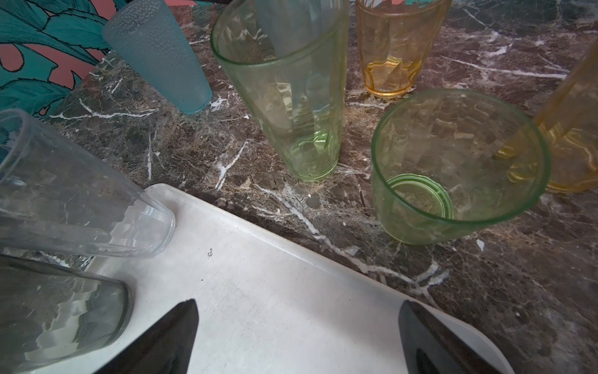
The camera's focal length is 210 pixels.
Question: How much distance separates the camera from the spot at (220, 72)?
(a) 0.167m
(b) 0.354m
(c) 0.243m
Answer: b

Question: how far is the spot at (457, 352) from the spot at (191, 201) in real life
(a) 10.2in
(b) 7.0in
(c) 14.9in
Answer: a

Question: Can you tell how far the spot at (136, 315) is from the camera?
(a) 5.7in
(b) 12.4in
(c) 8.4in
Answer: c

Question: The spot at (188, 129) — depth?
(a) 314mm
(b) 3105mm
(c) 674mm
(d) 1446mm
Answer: a

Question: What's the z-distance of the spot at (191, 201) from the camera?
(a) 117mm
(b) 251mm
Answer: b

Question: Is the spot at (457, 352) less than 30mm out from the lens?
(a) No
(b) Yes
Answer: a

